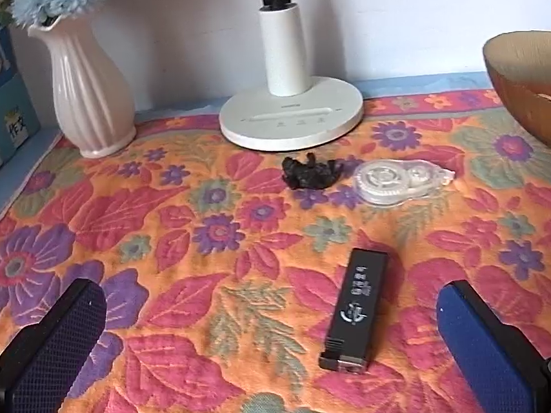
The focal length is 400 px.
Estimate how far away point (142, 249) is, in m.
0.287
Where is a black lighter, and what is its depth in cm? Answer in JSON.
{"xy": [356, 308], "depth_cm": 20.1}
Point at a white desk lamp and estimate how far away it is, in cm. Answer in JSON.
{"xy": [291, 121], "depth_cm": 39.6}
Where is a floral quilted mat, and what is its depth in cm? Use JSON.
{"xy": [170, 357], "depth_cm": 20.3}
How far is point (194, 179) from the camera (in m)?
0.361
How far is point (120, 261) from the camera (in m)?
0.277
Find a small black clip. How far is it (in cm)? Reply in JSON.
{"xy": [312, 173], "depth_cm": 31.6}
